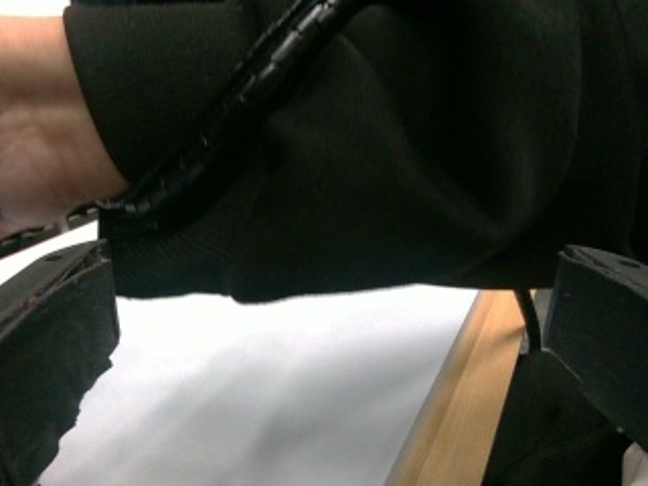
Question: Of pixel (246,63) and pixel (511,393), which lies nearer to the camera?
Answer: The nearer one is pixel (246,63).

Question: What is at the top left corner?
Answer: It is a person's bare wrist and part of their hand.

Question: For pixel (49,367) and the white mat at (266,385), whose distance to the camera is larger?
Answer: the white mat at (266,385)

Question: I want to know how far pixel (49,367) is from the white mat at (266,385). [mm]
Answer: Approximately 247 millimeters.

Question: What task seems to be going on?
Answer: No clear task can be made out, as a person's arm is reaching across in front of the gripper.

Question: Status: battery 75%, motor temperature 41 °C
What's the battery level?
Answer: The battery level is 75%.

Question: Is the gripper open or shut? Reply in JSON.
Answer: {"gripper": "open"}

